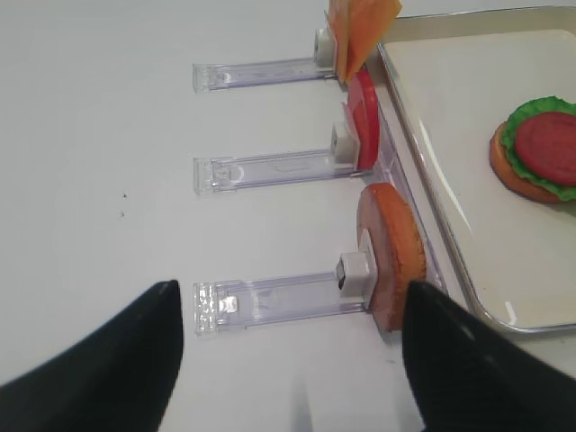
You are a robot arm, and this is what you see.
Taking depth into account, pixel column 517, row 261 and pixel column 157, row 315 are 12.8 inches apart.
The camera is separated from pixel column 517, row 261 by 13.8 inches.
The real-world distance between pixel column 293, row 189 and pixel column 101, row 173 is approximately 7.1 inches.
Looking through the camera, pixel column 47, row 400 is about 2.6 inches away.
Measured from the camera, the closer of pixel column 157, row 315 and pixel column 462, row 131 is pixel column 157, row 315.
In the real scene, pixel column 462, row 131 and pixel column 47, row 400 are separated by 16.8 inches, point to point.
For pixel column 533, row 390 versus pixel column 293, row 189, the deeper object is pixel column 293, row 189.
